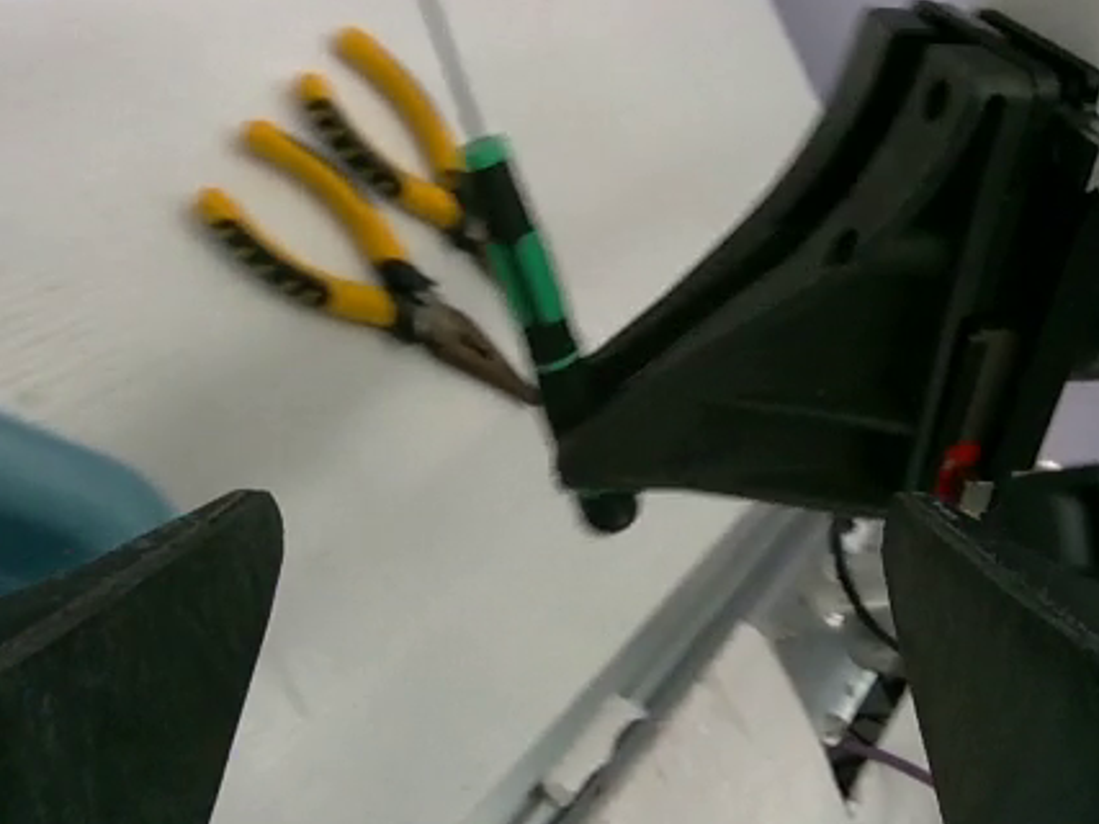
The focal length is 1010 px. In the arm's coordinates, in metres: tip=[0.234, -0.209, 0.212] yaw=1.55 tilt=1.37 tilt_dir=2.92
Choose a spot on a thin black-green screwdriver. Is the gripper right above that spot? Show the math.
Thin black-green screwdriver: at (521, 261)
Going straight down, the gripper lands at: (71, 669)
Offset right in the picture ≈ 0.014 m
Offset up in the picture ≈ 0.063 m
Picture right, in the arm's axes = (cos(yaw), sin(yaw)) = (cos(1.55), sin(1.55)) = (0.021, 1.000)
Picture up, in the arm's axes = (-sin(yaw), cos(yaw)) = (-1.000, 0.021)
Move = offset right * picture right + offset up * picture up = 0.014 * (0.021, 1.000) + 0.063 * (-1.000, 0.021) = (-0.063, 0.015) m
New position = tip + move = (0.234, -0.209) + (-0.063, 0.015) = (0.171, -0.194) m
Length of the move = sqrt((-0.063)^2 + 0.015^2) = 0.065 m
Lined up (within 0.02 m)? 0.065 >= 0.02, so no
